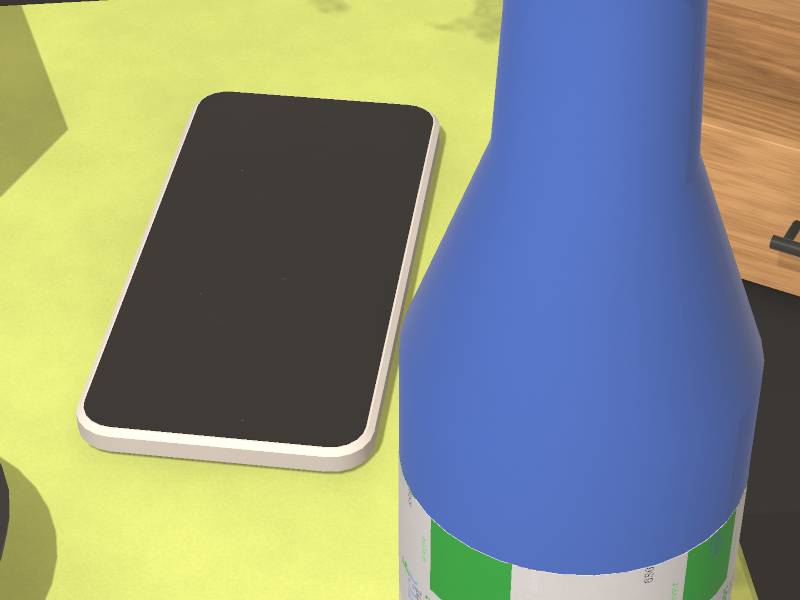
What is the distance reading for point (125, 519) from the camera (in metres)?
0.50

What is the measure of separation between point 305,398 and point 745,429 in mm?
210

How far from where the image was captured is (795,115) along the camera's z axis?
5.995ft

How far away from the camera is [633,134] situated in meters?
0.29

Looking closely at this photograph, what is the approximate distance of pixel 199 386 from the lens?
1.730ft

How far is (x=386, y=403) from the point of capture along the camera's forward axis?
0.53 meters

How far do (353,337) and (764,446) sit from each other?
1009 millimetres

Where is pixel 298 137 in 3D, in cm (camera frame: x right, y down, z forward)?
(-3.0, -4.9, 61.5)

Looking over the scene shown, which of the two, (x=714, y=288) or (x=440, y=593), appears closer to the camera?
(x=714, y=288)

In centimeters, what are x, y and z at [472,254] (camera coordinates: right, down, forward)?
(1.1, -0.7, 31.5)

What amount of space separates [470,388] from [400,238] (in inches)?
10.22

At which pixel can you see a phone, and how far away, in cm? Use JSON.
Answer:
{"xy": [267, 285], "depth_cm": 56.0}

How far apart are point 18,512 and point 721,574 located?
0.704 feet

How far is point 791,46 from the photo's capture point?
5.950 feet

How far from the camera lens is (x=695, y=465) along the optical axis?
32.1 cm

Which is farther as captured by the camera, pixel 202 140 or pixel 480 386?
pixel 202 140

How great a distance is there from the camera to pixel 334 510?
504mm

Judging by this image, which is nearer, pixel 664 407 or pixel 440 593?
pixel 664 407
